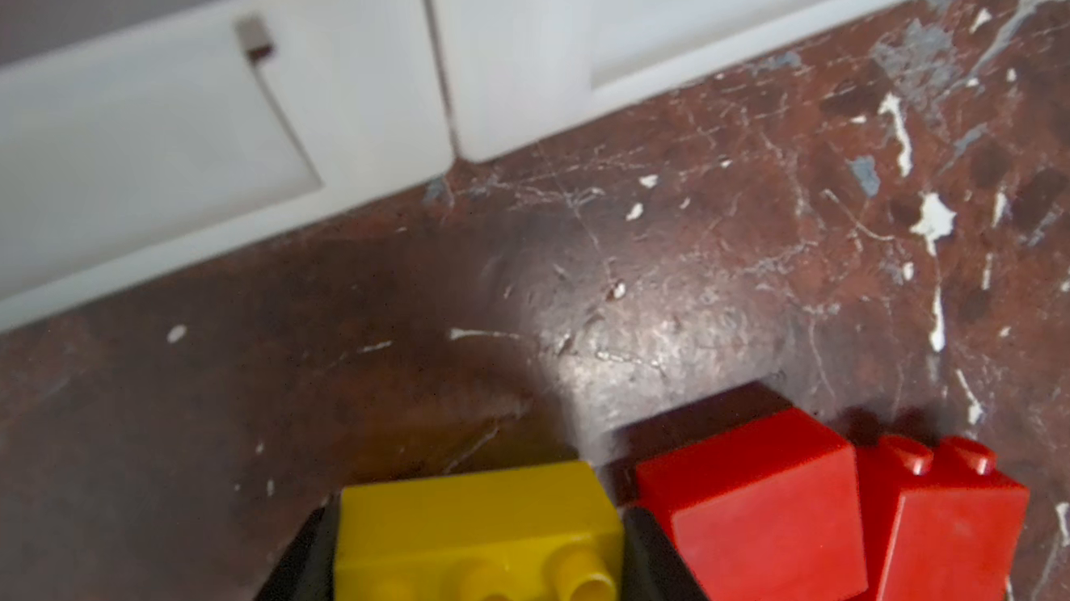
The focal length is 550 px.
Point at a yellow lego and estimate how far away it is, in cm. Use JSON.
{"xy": [479, 563], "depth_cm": 8.2}
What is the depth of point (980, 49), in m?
0.11
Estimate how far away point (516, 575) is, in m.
0.08
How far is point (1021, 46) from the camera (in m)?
0.11
